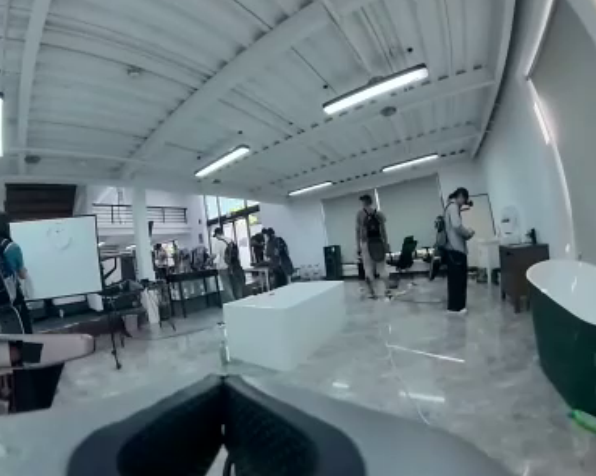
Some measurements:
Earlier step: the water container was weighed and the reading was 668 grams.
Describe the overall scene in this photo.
This is a large, bright indoor space with a shiny marble-look floor and a white ceiling with long strip lights. Several people are standing around the room, some wearing backpacks, near tables and equipment. A big white box-shaped object sits in the middle, and a bathtub stands at the right edge.

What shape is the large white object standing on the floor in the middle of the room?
A rectangular box shape

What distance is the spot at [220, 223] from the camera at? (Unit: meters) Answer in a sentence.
The distance between the camera and the spot at [220, 223] comes out to 5.17 m.

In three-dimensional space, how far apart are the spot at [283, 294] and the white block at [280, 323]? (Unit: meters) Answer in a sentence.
The spot at [283, 294] and the white block at [280, 323] sit about 0.73 m from each other.

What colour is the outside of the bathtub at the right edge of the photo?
Dark green

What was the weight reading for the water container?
The water container weighed 668 grams.

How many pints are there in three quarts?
There are six pints in three quarts.

